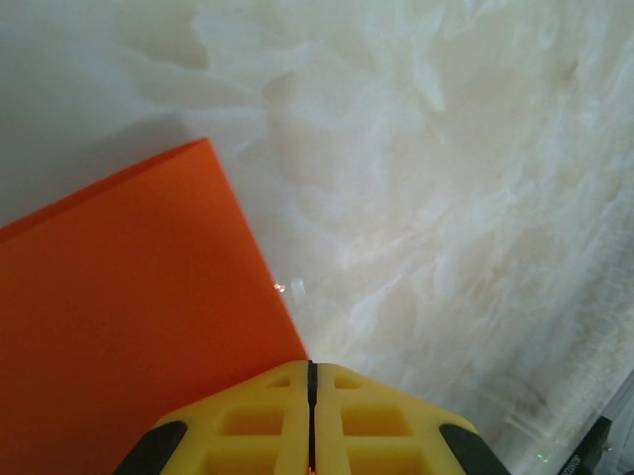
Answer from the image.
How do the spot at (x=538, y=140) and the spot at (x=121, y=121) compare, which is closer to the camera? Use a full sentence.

From the camera's viewpoint, the closer of the spot at (x=538, y=140) and the spot at (x=121, y=121) is the spot at (x=121, y=121).

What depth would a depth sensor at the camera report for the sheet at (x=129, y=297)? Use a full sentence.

The z-distance from the camera to the sheet at (x=129, y=297) is 65 mm.

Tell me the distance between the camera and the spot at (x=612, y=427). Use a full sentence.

From the lens, the spot at (x=612, y=427) is about 482 mm away.

